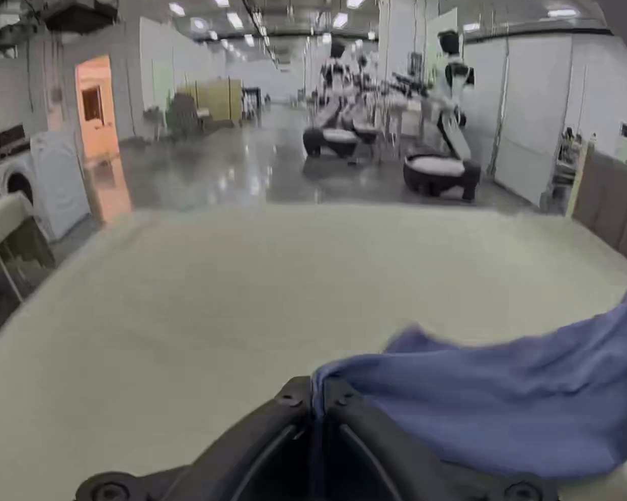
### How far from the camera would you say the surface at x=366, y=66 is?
4199 millimeters.

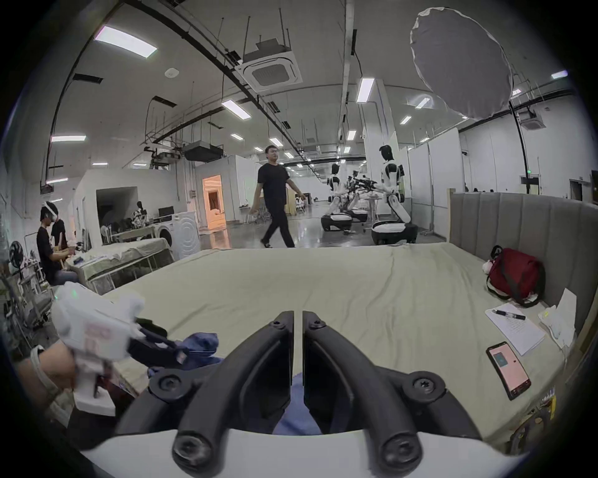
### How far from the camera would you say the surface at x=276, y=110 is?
6482 millimeters.

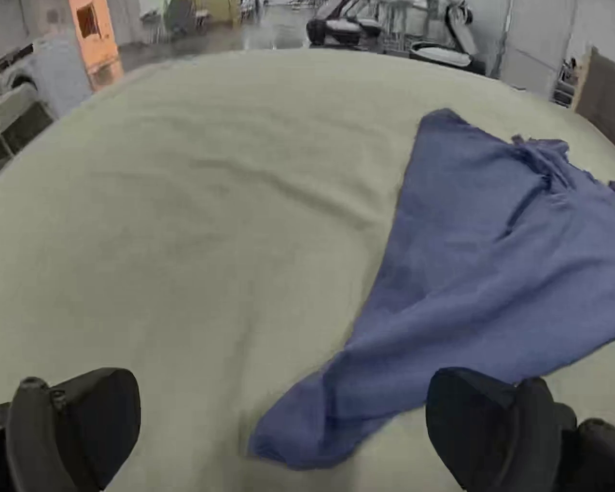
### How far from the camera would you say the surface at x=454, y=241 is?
209 millimeters.

